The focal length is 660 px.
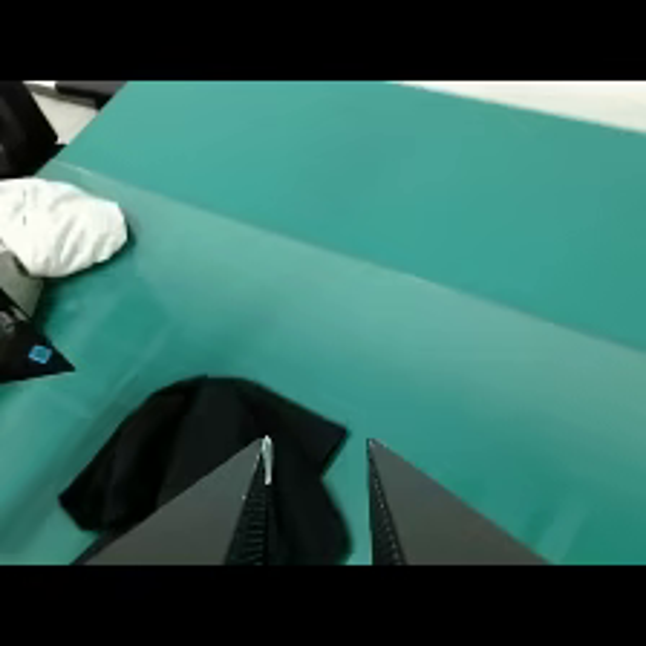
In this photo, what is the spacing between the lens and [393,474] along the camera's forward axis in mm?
147

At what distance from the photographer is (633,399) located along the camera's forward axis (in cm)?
60.9

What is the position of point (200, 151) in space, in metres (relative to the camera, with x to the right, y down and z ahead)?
(-0.113, -0.295, 0.937)

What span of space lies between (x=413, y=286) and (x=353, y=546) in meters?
0.30

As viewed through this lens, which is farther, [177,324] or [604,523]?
[177,324]

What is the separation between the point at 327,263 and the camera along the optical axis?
77.5 cm

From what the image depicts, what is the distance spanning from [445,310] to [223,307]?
25.2cm

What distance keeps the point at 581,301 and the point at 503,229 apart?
128 mm

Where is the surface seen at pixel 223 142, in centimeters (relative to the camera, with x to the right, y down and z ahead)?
(-8.1, -30.7, 93.8)

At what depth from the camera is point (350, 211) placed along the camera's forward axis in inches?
31.97

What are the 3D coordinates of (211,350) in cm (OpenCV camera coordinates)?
(-7.7, -1.0, 74.3)

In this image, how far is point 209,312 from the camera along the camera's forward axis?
0.77m

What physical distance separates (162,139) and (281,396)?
0.50 meters

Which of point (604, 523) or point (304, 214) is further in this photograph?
point (304, 214)

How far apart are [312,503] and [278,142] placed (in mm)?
533

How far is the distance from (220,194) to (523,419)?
487 millimetres

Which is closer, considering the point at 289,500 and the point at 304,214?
the point at 289,500

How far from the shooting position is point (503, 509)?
0.58 meters

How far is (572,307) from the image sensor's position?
673mm

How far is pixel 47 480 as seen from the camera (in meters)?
0.70

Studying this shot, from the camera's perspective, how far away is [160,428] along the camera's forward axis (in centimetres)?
66.8
